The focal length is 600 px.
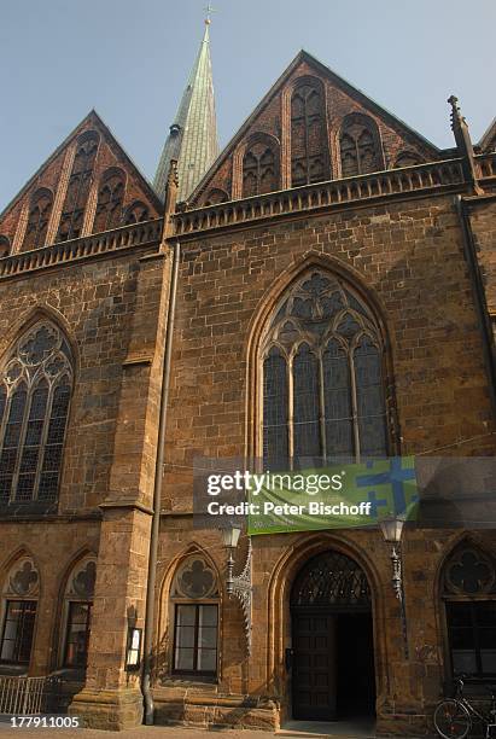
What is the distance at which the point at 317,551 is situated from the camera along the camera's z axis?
11680 millimetres

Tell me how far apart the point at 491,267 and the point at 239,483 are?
22.3ft

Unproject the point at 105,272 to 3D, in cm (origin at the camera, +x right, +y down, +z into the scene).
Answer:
(-389, -265, 1642)

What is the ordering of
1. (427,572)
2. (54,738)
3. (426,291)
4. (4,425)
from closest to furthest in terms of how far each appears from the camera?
1. (54,738)
2. (427,572)
3. (426,291)
4. (4,425)

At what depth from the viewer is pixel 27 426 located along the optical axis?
1546cm

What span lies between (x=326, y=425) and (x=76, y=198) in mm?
11395

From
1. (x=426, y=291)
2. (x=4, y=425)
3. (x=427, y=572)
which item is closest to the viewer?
(x=427, y=572)

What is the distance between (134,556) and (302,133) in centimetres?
1207

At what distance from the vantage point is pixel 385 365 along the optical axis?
41.8 ft

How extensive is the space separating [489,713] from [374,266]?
8911 millimetres

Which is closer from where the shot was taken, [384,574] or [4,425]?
[384,574]

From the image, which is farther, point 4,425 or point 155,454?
point 4,425

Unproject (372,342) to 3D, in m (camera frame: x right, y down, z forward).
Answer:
(2.74, -0.60, 13.23)

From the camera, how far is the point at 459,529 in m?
10.7

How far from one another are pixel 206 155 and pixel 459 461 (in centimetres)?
1909

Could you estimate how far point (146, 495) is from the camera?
41.2 feet

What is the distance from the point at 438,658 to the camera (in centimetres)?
1009

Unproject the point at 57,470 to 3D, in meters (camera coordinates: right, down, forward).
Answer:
(-4.62, 2.44, 14.58)

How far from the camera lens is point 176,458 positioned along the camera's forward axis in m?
13.2

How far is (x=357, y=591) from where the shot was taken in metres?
11.5

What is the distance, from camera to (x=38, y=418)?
50.9 feet

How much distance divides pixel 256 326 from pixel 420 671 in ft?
25.5

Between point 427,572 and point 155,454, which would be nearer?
point 427,572
